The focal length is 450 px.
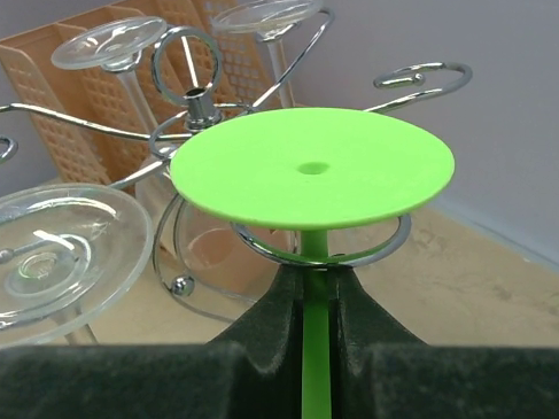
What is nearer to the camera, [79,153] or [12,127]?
[79,153]

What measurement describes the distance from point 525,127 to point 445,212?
0.170 meters

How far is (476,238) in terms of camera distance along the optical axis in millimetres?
582

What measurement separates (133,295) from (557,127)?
54.3 centimetres

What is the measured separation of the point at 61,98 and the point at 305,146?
607mm

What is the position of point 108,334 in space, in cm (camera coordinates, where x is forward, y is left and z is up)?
(54.5, 20.0, -14.7)

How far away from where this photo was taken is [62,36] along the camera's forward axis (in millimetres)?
608

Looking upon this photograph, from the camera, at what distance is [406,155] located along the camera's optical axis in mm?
115

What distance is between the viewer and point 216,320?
1.766 ft

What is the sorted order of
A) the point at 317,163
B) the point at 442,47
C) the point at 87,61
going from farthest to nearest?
1. the point at 442,47
2. the point at 87,61
3. the point at 317,163

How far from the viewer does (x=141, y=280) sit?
609 mm

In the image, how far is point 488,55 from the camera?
49.6 centimetres

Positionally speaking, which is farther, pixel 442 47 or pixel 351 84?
pixel 351 84

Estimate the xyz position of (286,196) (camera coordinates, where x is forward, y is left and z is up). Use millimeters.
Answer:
(105, -2, 3)

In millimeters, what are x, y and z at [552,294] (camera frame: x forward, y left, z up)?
(493, -317, -99)

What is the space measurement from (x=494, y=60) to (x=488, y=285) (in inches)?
10.34

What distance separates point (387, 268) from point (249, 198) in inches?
19.15

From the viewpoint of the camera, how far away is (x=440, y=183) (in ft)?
0.335

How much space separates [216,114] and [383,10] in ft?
1.494

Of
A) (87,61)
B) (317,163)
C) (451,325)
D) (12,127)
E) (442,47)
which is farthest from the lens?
(12,127)

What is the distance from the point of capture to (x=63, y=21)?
61.3 centimetres

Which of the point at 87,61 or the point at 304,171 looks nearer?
the point at 304,171

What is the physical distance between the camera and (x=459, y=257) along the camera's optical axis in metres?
0.558
